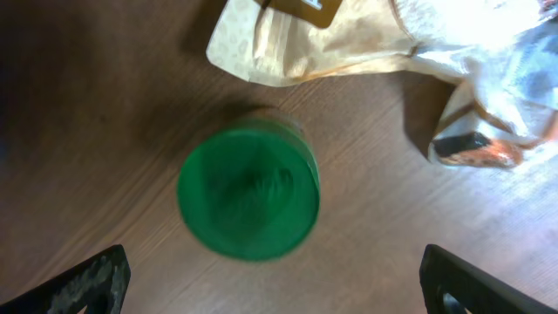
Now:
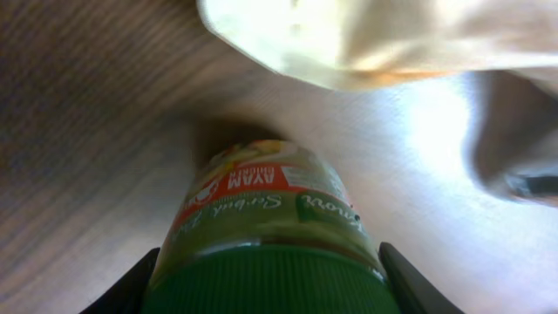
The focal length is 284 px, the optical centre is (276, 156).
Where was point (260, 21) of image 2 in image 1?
[235, 58]
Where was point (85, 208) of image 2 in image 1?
[162, 176]
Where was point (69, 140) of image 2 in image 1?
[156, 135]
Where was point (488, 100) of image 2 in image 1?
[406, 92]
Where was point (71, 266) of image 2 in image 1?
[153, 217]
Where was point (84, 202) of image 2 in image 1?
[161, 173]
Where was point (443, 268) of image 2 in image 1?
[420, 235]
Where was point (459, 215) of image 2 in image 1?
[417, 184]
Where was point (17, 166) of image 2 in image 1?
[132, 150]
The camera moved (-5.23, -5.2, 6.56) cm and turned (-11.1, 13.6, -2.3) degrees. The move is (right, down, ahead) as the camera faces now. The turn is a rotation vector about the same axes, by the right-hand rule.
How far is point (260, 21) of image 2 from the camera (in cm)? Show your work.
In image 1: (235, 58)
Lens distortion: small
Without the rotation = (235, 58) rotated by (11.1, -13.6, 2.3) degrees = (160, -22)
Shift in x = 160 - 260 = -100 px
Pixels from centre = 160 - 276 = -116 px
Depth = (focal length * move right - pixels from centre * move ahead) / shift = (284 * (-5.23) - (-116) * 6.56) / (-100) = (-1485.32 - (-760.96)) / (-100) = -724.36 / (-100) = 7.2 cm
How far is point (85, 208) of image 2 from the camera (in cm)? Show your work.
In image 1: (162, 176)
Lens distortion: small
Without the rotation = (162, 176) rotated by (11.1, -13.6, 2.3) degrees = (73, 113)
Shift in y = 113 - 208 = -95 px
Pixels from centre = 113 - 156 = -43 px
Depth = (focal length * move down - pixels from centre * move ahead) / shift = (284 * (-5.2) - (-43) * 6.56) / (-95) = (-1476.8 - (-282.08)) / (-95) = -1194.72 / (-95) = 12.6 cm
